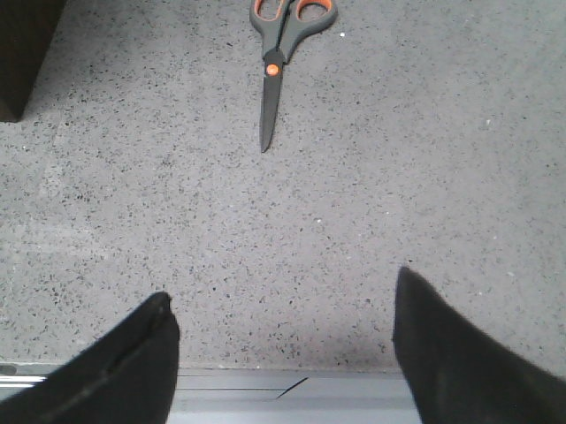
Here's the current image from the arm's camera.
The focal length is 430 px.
Q1. Need to know if the scissors at (276,53) is further from the camera than the spot at (203,248).
A1. Yes.

Q2. Need to know if the spot at (484,131) is further from the camera than the spot at (16,203).
A2. Yes.

Q3. Need to know if the spot at (386,93) is further from the camera than the spot at (492,222).
A3. Yes.

Q4. What depth would a depth sensor at the camera report for the spot at (343,231)? (Unit: mm)
A4. Roughly 315 millimetres.

Q5. what is distance of the spot at (370,185) to the camera
(Unit: mm)
A5. Roughly 335 millimetres.

Q6. Find the distance between the spot at (492,222) and the scissors at (276,53). (Unit: mm)
A6. Roughly 223 millimetres.

